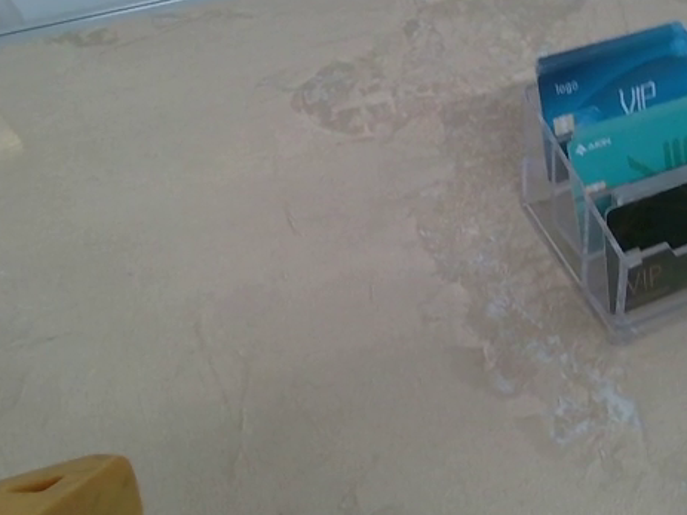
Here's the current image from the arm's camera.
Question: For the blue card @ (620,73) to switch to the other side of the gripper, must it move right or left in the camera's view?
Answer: left

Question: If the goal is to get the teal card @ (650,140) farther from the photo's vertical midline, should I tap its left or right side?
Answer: left

